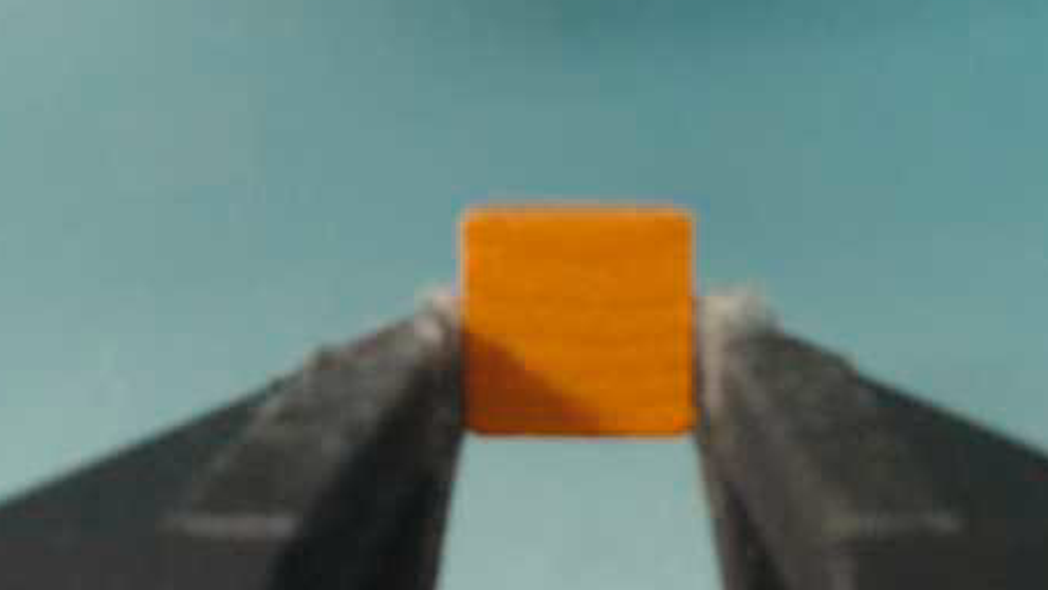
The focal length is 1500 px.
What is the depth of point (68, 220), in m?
0.288
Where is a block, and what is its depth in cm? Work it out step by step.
Location: (579, 320)
Edge pixels: (461, 322), (695, 322)
Apparent size = 695 − 461 = 234 px
Actual size ≈ 2.4 cm
Depth = focal length × actual size / apparent size = 1500 × 2.4 / 234 = 15.4 cm
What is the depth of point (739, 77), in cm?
28.7
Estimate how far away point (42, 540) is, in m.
0.089
